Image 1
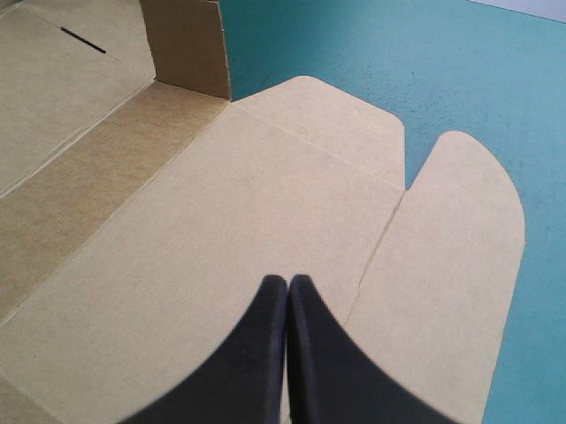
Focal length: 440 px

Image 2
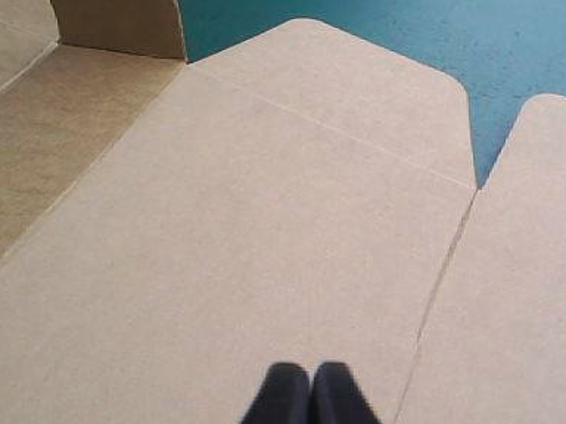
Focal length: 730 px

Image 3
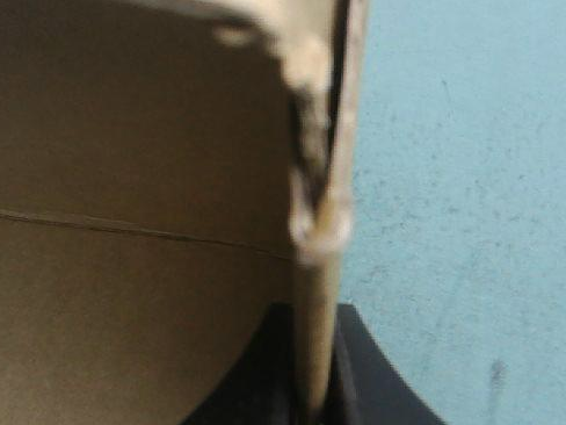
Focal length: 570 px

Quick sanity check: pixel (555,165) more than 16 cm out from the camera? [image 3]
Yes
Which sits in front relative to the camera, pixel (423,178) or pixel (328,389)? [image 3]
Pixel (328,389)
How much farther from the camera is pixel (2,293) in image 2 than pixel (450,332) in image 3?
4.1 cm
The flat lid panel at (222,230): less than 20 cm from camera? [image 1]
No
